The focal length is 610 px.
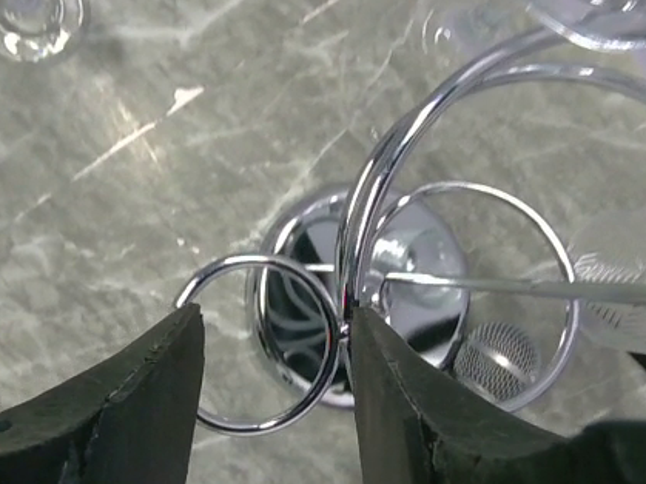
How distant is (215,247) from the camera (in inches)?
14.91

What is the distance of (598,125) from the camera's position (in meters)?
0.445

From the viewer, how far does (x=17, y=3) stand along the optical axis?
352mm

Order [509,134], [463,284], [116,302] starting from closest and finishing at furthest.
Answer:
[116,302]
[463,284]
[509,134]

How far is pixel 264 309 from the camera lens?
0.370m

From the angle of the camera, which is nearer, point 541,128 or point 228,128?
point 228,128

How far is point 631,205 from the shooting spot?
17.79 inches

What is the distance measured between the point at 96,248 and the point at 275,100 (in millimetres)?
146

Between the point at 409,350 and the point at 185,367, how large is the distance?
0.047 m

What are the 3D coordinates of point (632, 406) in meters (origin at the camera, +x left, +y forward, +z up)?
(-0.225, 0.448, -0.120)

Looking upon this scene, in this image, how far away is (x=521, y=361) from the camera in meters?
0.374

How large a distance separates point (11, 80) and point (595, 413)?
17.69 inches

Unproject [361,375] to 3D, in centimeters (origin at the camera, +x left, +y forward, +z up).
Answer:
(-0.7, 12.0, -2.6)

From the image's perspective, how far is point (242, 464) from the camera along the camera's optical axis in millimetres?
380

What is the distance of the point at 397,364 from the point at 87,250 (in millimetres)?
301

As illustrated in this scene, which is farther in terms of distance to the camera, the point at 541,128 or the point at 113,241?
the point at 541,128

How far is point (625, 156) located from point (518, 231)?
103 millimetres

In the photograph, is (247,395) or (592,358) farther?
(592,358)

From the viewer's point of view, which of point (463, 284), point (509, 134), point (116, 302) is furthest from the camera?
point (509, 134)

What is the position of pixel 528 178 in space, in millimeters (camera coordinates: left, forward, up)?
(-144, 431, 45)

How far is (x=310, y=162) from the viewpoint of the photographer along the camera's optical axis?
1.294ft

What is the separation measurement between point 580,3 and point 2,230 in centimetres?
32.6

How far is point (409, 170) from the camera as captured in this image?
1.345 feet
